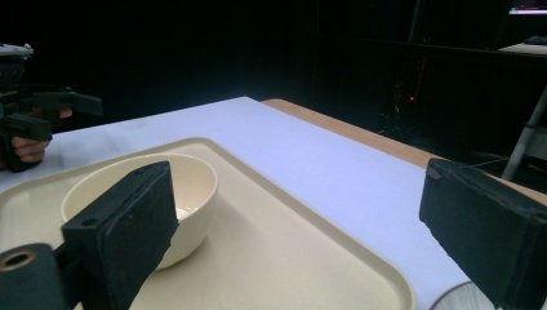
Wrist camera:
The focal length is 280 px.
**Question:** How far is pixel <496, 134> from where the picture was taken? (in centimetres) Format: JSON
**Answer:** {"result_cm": 159.5}

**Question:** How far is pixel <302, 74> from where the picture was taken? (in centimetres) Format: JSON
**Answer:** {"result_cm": 152.6}

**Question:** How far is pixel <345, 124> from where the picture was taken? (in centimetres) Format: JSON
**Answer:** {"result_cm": 58.7}

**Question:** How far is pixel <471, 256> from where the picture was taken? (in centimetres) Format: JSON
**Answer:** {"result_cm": 7.4}

